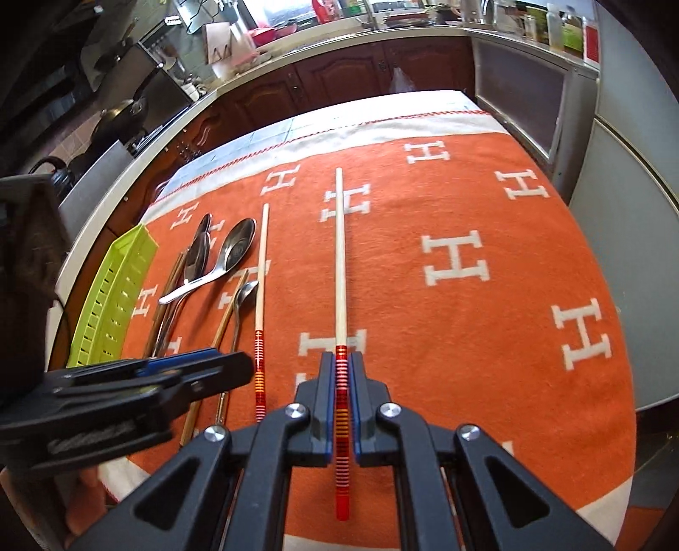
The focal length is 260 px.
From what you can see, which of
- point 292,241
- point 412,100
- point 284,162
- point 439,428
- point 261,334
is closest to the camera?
point 439,428

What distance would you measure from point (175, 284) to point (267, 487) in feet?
0.864

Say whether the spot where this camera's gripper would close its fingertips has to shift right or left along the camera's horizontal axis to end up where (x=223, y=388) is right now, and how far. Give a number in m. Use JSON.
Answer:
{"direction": "left", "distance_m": 0.062}

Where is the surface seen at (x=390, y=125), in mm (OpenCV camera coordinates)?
(67, -227, 297)

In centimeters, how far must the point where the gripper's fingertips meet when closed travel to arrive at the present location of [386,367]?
3.5

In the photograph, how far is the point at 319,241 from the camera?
0.715 feet

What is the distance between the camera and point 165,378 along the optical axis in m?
0.086

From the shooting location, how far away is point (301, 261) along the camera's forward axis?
0.212 meters

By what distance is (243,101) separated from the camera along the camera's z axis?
0.847 metres

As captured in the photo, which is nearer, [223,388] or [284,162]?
[223,388]

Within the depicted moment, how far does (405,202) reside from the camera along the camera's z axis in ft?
0.702

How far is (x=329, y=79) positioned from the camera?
79.5 centimetres

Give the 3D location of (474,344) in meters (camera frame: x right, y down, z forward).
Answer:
(0.080, 0.032, 0.140)

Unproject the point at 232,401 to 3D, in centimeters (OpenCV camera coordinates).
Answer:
(-7.9, 7.9, 16.6)

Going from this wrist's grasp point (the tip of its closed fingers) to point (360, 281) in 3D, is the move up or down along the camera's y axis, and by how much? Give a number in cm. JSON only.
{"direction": "up", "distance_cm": 4.4}

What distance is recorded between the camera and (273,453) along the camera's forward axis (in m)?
0.060

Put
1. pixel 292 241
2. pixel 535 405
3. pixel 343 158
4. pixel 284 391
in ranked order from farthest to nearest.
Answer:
pixel 343 158
pixel 292 241
pixel 284 391
pixel 535 405

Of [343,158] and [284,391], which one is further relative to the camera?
[343,158]

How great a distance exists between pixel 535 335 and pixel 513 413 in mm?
51

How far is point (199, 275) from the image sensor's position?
234 millimetres

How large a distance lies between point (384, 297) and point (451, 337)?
5.2cm

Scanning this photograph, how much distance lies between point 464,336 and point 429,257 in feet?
0.211

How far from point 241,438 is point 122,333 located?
30.1cm

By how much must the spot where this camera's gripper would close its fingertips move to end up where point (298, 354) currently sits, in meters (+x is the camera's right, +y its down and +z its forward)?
(-0.029, 0.005, 0.042)

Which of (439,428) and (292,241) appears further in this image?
(292,241)

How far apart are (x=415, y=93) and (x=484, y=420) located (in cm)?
51.2

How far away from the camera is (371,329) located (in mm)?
165
